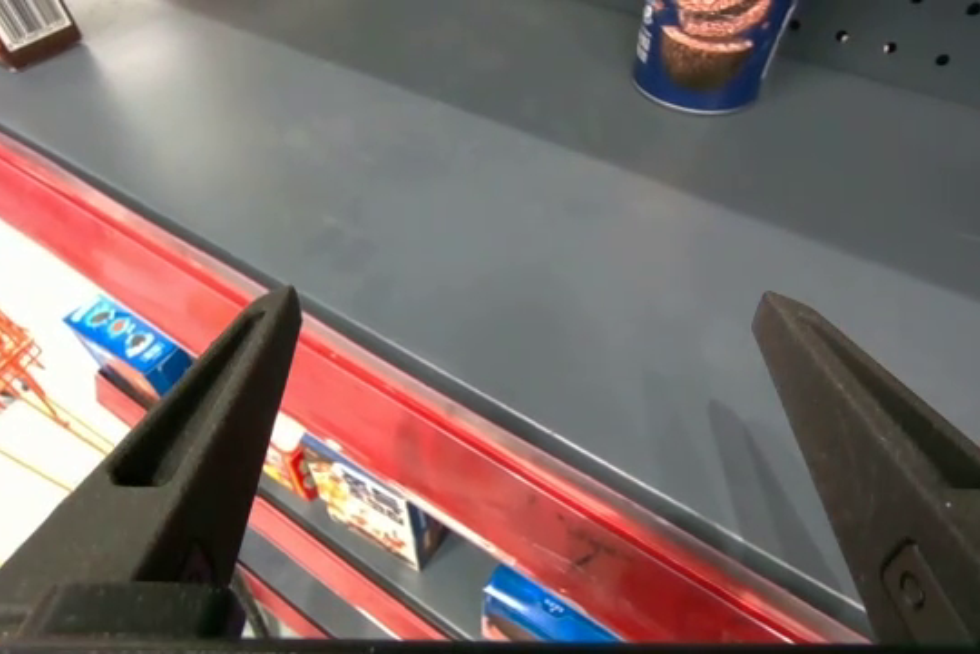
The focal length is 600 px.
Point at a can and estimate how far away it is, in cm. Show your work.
Location: (706, 39)
Edges: (636, 57), (772, 57)
Span in pixels = 772 - 636 = 136 px
Real span ≈ 6.8 cm
Depth = focal length * real span / span in pixels = 600 * 6.8 / 136 = 30.0 cm
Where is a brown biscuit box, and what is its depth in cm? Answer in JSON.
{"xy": [17, 29], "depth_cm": 31.7}
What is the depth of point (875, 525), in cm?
8.9
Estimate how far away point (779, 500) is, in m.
0.170
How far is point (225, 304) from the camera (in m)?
0.228
